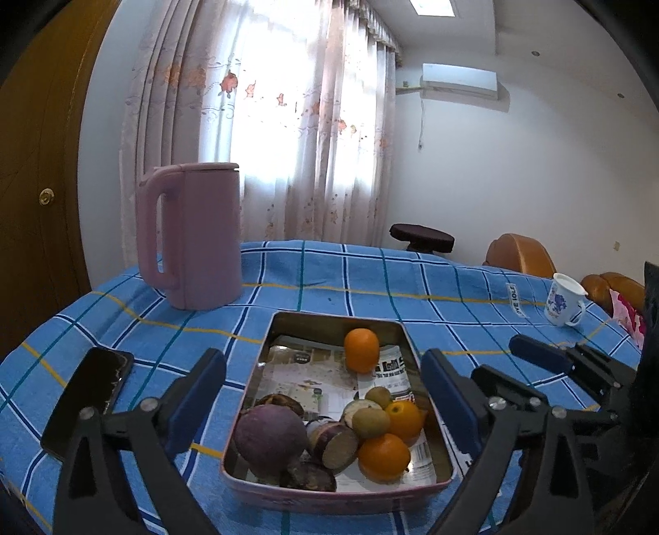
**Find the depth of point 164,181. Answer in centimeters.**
24.7 cm

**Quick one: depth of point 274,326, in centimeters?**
28.2 cm

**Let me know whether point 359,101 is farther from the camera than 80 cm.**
yes

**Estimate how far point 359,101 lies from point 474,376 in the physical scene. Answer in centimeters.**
216.4 cm

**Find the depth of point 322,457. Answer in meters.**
0.140 m

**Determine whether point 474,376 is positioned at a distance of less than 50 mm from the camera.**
no

